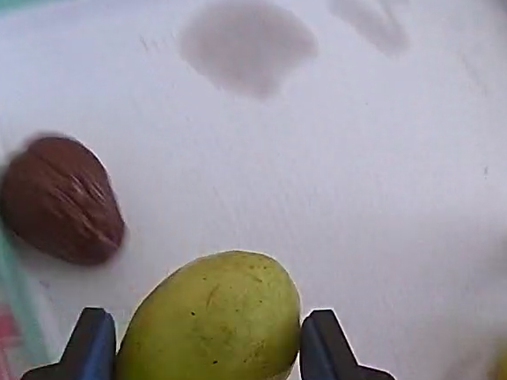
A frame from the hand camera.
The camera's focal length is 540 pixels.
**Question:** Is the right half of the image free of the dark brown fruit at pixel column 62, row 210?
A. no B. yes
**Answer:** B.

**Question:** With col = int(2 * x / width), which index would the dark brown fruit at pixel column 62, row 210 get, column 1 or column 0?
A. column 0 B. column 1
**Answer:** A.

